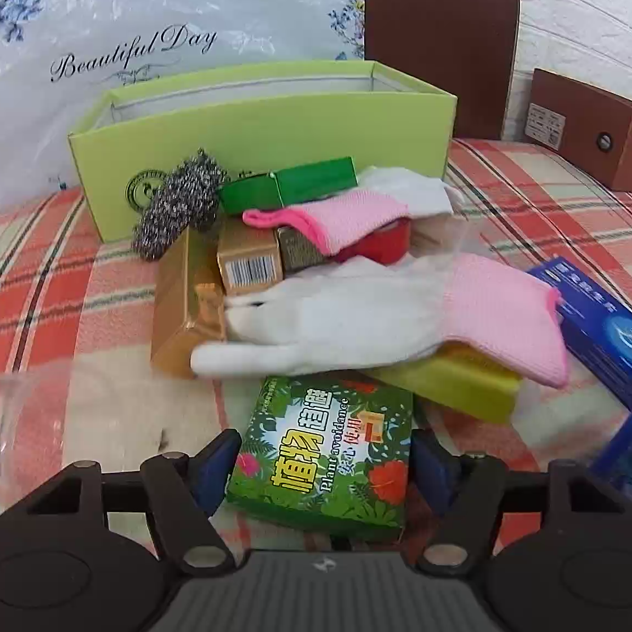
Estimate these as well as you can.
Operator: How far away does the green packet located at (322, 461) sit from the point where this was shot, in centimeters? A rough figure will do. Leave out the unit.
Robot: 13
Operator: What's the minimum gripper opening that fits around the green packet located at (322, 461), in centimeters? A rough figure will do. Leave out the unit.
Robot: 6
